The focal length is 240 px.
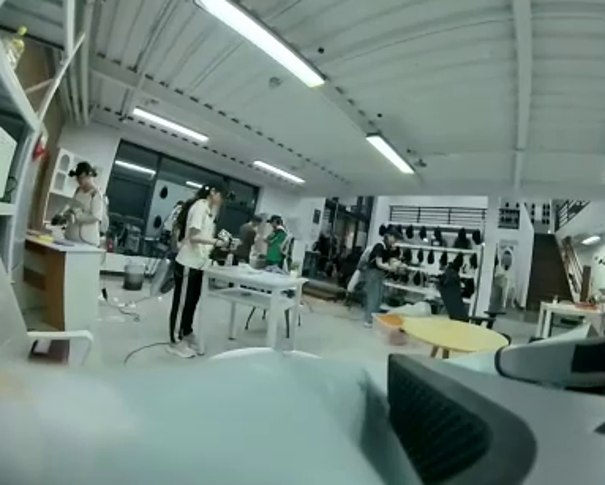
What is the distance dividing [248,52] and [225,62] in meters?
0.371

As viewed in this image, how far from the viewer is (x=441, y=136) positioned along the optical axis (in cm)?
270.9

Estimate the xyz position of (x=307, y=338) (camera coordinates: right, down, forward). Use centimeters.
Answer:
(2.3, 115.1, 277.7)

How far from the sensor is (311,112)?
307.7cm

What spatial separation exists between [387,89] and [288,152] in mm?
2666

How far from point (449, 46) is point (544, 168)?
8.874 feet

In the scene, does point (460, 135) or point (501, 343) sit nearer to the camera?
point (501, 343)

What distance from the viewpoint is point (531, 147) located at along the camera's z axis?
203.6 cm

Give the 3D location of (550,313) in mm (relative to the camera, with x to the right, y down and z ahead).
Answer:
(3012, 937, 1867)

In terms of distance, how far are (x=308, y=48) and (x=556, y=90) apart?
2.393 m

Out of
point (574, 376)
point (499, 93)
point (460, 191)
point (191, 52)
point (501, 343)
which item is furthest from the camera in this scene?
point (460, 191)

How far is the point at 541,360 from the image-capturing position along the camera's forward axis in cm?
9.2

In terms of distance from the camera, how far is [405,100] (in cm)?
226.6

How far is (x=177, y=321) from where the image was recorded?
2070mm

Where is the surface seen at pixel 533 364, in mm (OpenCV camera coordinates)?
(141, 82, 96)

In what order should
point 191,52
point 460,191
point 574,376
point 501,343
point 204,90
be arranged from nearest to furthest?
point 574,376
point 501,343
point 191,52
point 204,90
point 460,191

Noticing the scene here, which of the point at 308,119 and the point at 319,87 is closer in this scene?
the point at 319,87

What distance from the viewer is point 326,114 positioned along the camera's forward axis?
3.013 m

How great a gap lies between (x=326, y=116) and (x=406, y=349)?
3243 millimetres

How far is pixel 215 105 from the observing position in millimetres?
3321

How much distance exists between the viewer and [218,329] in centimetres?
268.4

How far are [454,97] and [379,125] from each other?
1.151 meters

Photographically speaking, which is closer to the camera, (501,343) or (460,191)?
(501,343)
